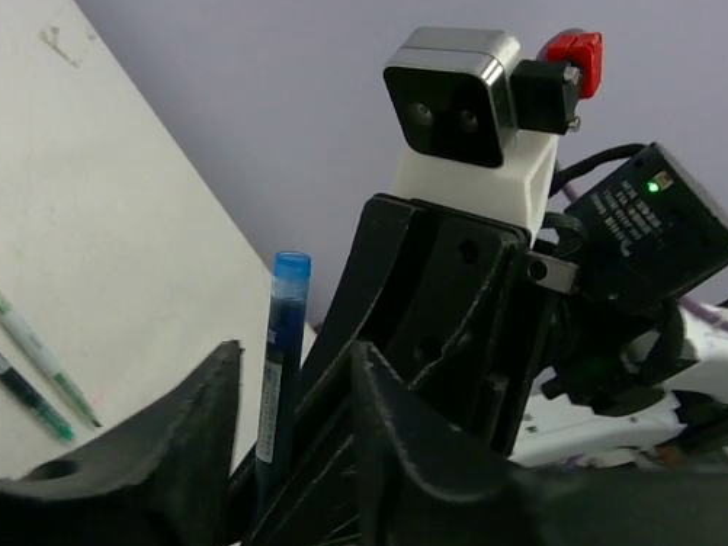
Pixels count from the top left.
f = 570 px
The depth of point <0, 339> exceeds that of point <536, 288> by one hundred thirty-seven millimetres.
Of point <3, 224> and point <297, 128>, the one sitting further away is point <297, 128>.
Point <536, 288> lies at a distance from point <629, 208> of about seventy-two millimetres.
